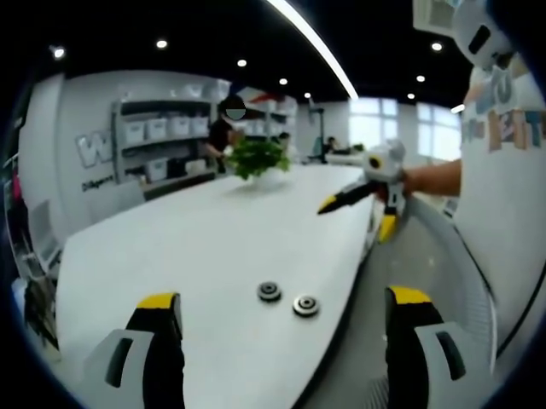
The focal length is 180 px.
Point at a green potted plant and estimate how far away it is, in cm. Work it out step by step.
Position in the image: (257, 159)
Edges: (227, 159), (289, 164)
Span in the image = √((289 − 227)² + (164 − 159)²) = 62 px
True span ≈ 35.1 cm
Depth = focal length × true span / span in the image = 180 × 35.1 / 62 = 101.9 cm
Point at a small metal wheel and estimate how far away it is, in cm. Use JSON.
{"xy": [305, 306], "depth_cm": 26.3}
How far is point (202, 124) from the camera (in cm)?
216.9
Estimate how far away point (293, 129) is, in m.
4.23
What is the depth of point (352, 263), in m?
0.38
